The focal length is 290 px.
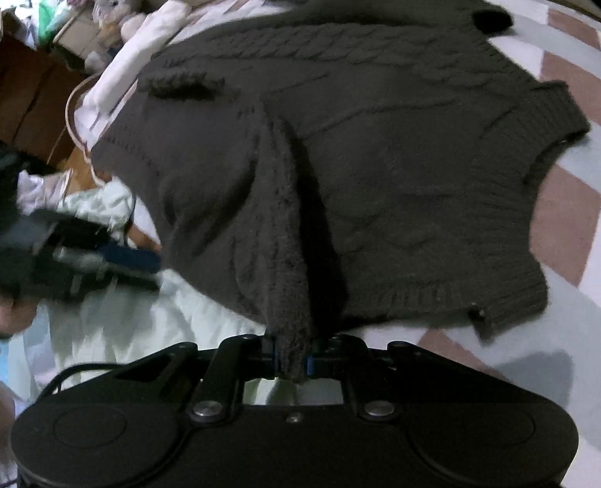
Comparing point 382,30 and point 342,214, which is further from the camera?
point 382,30

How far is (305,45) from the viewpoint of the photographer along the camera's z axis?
25.2 centimetres

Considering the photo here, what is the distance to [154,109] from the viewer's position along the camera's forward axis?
0.355 m

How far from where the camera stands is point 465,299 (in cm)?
12.3

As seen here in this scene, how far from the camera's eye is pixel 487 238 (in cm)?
13.1

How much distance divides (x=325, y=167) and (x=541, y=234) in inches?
5.67

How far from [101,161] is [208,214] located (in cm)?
41.6

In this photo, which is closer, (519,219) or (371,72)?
(519,219)

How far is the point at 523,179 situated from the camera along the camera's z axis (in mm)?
129

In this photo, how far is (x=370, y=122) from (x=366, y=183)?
4.8cm

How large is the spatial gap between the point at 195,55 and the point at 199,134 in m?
0.210

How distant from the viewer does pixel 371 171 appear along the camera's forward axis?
17.4cm

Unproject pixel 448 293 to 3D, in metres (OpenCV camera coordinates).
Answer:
(0.074, 0.024, 0.130)

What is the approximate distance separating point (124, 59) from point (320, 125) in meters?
0.751

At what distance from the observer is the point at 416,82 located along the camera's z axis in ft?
0.583

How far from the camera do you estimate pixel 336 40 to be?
0.770 feet

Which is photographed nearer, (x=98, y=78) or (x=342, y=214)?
(x=342, y=214)

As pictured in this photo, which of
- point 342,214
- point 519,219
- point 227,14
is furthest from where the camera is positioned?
point 227,14

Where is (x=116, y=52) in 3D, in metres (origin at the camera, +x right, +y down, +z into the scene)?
(-0.692, -0.746, 0.756)

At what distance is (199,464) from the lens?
0.039 metres

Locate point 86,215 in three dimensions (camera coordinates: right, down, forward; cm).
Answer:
(-28.4, -4.2, 30.9)

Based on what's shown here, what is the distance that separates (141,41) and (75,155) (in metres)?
0.445

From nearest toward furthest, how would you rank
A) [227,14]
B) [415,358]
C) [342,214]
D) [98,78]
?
[415,358] < [342,214] < [227,14] < [98,78]
